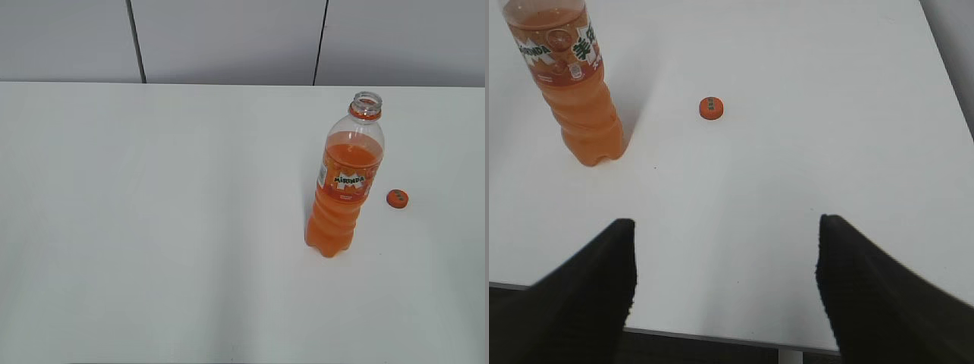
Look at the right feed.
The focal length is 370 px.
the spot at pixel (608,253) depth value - 9 cm
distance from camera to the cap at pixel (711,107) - 45 cm
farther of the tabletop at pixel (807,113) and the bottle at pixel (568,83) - the tabletop
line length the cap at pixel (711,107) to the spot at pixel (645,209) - 15 cm
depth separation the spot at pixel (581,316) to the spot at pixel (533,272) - 26 cm
